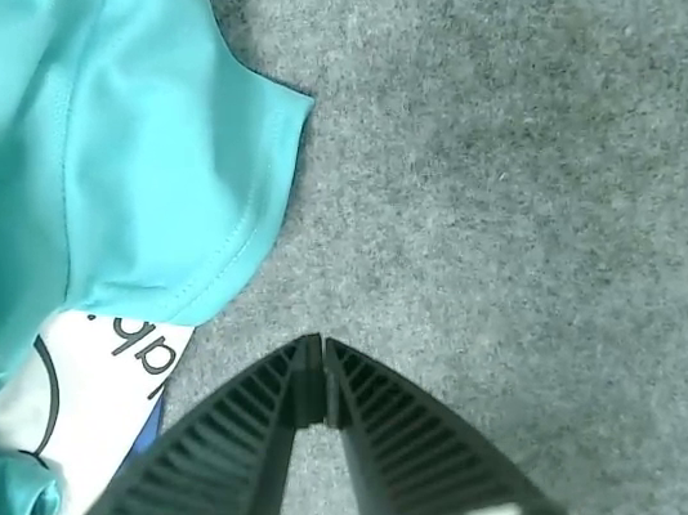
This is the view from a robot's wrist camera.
> does the white printed shirt at (89,380) sit further than 300 mm away from the lens
No.
> Which is more close to camera, pixel (9,326) or pixel (612,334)? Tell me briefly.
Pixel (9,326).
> Does pixel (582,174) lie beyond 360 mm of the camera?
No.
> Camera distance of pixel (308,505) in millimeters? Roughly is fine. Tell me briefly.
Pixel (308,505) sits about 247 mm away.
